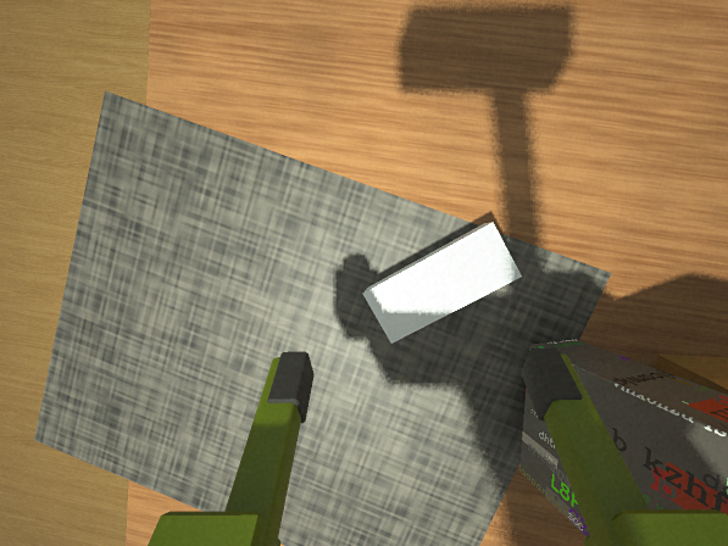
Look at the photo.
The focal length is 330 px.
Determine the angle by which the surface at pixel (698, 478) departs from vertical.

24°

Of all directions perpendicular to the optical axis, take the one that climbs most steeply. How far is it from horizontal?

11°

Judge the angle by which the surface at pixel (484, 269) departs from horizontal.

0°

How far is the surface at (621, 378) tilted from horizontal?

90°

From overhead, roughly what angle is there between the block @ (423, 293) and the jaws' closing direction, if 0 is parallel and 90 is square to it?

28°

